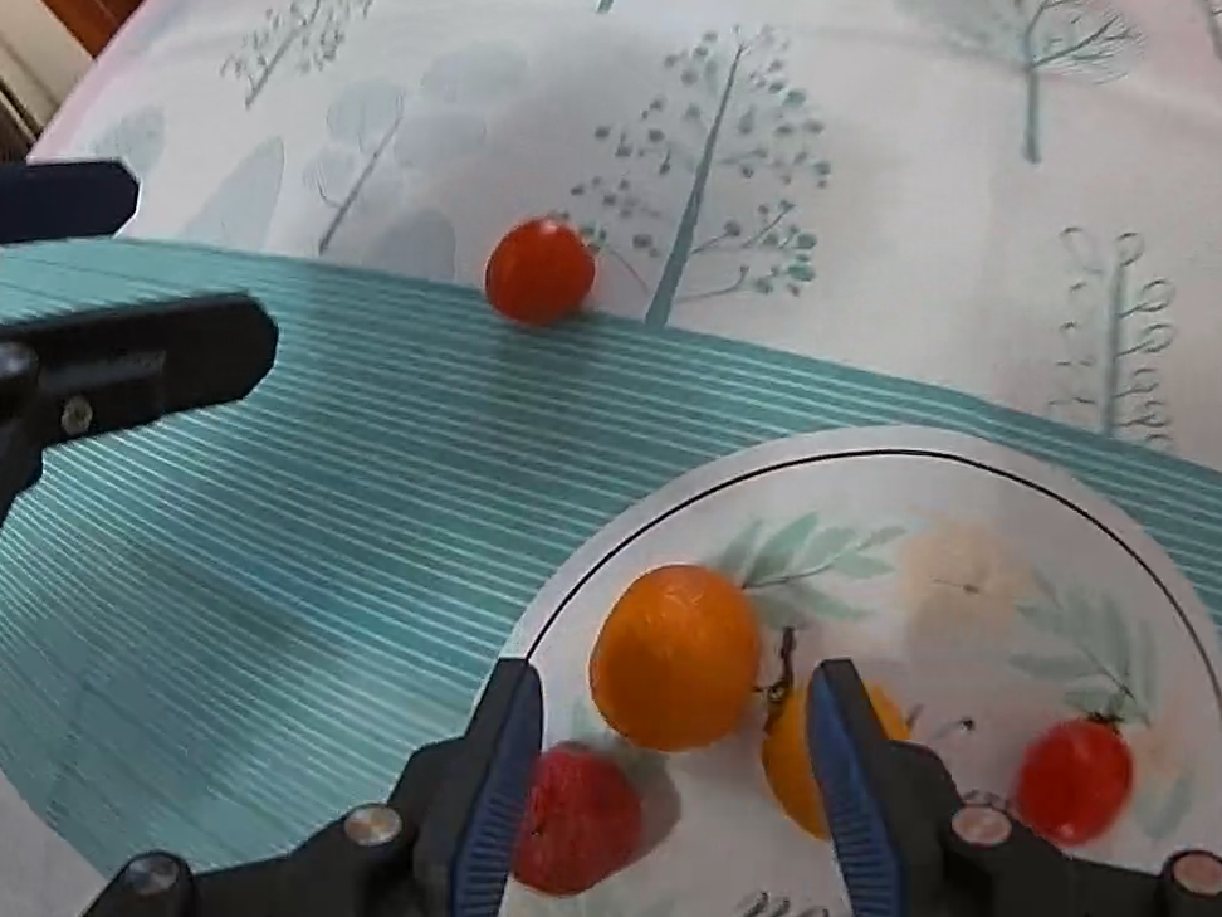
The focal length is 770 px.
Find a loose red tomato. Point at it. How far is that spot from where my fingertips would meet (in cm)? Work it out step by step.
Where the fingertips would meet: pixel (679, 689), depth ≈ 12.9 cm
Loose red tomato: pixel (538, 271), depth ≈ 19.9 cm
Ahead = object depth − fingertip depth = 19.9 − 12.9 = 7.0 cm
Right of the fingertips ≈ -3.7 cm
Down from the fingertips ≈ -9.2 cm
Total distance = √(ahead² + right² + down²) = √(7.0² + (-3.7)² + (-9.2)²) = 12.1 cm
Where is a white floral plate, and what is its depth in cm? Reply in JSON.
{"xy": [1162, 616], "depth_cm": 16.3}
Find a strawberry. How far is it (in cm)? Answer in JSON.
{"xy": [577, 816], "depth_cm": 14.8}
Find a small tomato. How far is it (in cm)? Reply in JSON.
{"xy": [1074, 778], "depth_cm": 13.8}
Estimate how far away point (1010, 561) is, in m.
0.175
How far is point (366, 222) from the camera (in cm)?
24.2
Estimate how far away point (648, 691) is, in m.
0.149
